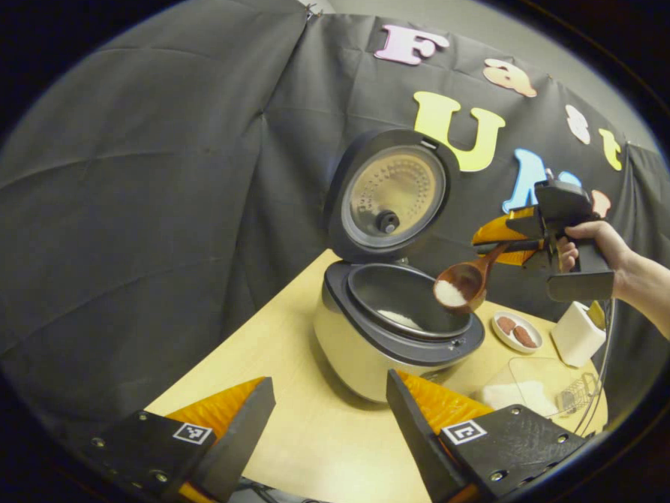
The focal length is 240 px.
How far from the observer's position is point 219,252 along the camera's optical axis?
2.546ft

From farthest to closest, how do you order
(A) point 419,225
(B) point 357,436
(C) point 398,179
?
1. (A) point 419,225
2. (C) point 398,179
3. (B) point 357,436

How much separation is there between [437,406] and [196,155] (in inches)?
31.07

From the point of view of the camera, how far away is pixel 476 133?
647 millimetres

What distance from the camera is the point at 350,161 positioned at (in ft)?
1.02

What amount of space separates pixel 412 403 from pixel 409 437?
2.1cm

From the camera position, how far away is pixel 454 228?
0.79 m

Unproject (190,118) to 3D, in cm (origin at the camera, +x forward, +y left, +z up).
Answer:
(49.6, 41.1, 44.5)

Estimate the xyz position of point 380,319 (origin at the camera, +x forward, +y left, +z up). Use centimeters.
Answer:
(28.0, -5.7, -9.4)

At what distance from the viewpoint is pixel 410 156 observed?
0.34 meters

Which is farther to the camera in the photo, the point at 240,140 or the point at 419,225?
the point at 240,140

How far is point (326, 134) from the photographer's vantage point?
2.486ft

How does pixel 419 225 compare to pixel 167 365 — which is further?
pixel 167 365

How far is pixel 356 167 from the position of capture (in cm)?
31.9

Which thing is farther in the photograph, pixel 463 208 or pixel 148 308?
pixel 463 208

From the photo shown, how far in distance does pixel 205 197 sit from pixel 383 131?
60.0cm

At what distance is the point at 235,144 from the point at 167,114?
287 mm

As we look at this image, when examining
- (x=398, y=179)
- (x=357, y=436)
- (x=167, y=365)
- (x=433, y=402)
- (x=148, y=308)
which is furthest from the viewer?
(x=167, y=365)

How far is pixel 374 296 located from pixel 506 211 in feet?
2.22

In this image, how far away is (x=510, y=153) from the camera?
633 mm

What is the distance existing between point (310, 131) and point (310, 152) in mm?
89

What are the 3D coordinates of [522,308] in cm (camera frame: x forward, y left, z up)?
(80.6, -85.0, -27.5)

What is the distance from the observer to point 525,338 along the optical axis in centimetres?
52.2
